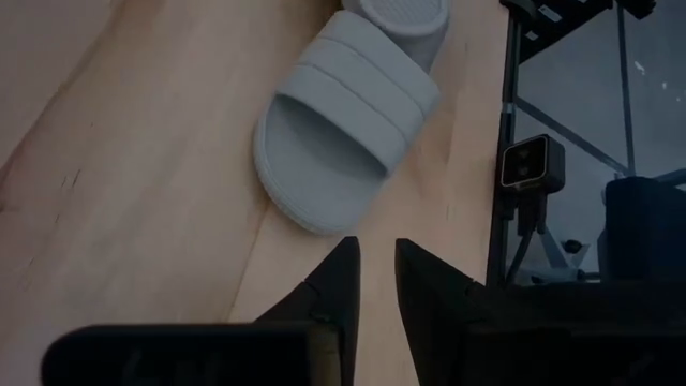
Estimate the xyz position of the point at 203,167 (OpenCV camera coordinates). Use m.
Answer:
(-0.093, -0.019, 0.227)

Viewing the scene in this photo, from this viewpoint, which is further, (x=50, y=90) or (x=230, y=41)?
(x=230, y=41)

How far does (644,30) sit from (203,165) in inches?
155.19

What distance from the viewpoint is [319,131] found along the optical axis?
0.795 feet

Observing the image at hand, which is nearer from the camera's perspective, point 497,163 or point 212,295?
point 212,295

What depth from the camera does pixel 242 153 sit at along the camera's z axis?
0.24 metres

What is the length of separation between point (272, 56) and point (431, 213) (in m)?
0.18

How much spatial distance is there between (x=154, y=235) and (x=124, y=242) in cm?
1.6

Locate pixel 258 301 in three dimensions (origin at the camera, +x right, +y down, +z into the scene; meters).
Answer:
(-0.055, 0.067, 0.220)

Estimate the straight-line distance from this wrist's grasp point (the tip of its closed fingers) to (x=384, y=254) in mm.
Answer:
162

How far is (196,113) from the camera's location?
234mm

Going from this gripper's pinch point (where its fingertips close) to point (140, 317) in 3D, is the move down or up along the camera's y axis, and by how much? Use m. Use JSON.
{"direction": "down", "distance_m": 0.049}

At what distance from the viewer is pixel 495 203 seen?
33.0 cm

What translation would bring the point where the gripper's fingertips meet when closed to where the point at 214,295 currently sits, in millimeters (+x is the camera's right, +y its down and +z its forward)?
(-90, 41, 101)

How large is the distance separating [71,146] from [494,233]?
0.33m

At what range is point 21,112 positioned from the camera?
0.633 feet

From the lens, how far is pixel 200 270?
0.692ft

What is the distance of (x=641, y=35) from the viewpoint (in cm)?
281.7

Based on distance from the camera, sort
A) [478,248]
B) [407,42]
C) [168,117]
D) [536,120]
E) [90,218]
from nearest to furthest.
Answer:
[90,218] → [168,117] → [407,42] → [478,248] → [536,120]

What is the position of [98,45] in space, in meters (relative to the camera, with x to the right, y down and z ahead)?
(-0.158, -0.096, 0.219)

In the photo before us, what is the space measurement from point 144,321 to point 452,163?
0.27 meters

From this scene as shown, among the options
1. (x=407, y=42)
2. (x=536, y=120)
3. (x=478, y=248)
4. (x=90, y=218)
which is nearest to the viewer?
(x=90, y=218)

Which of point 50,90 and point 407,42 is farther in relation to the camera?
point 407,42

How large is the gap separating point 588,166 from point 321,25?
2.21m

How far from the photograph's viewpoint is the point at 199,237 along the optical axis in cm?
21.5

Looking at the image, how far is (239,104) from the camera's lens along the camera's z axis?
249mm

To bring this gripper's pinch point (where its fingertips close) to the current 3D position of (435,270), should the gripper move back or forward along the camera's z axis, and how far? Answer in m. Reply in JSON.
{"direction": "back", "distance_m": 0.030}
